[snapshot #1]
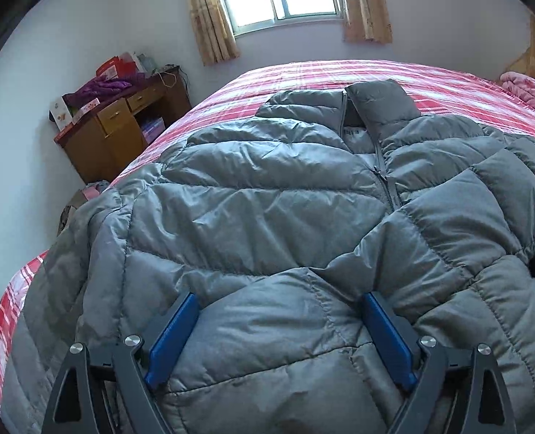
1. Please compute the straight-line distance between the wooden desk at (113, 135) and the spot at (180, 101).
roughly 86.3 cm
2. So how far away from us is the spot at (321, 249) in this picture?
roughly 11.0 cm
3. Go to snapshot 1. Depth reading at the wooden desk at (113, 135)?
roughly 110.4 cm
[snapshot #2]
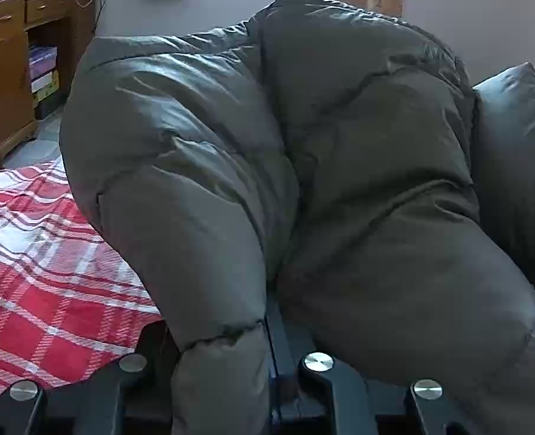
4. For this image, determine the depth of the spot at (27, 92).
roughly 131.9 cm
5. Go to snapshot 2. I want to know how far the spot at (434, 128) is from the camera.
roughly 14.4 cm
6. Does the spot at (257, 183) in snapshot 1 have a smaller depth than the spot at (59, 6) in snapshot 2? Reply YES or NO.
YES
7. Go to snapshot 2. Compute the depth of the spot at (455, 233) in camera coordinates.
roughly 13.4 cm
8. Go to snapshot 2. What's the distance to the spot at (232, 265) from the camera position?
roughly 9.1 cm
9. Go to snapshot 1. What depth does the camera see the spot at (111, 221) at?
roughly 12.4 cm
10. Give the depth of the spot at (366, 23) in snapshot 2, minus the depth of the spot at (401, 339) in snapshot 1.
8.9 cm
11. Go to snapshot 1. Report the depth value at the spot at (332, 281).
roughly 9.6 cm
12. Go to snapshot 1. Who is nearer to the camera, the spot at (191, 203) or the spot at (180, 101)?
the spot at (191, 203)
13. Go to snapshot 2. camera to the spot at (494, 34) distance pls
roughly 194.1 cm
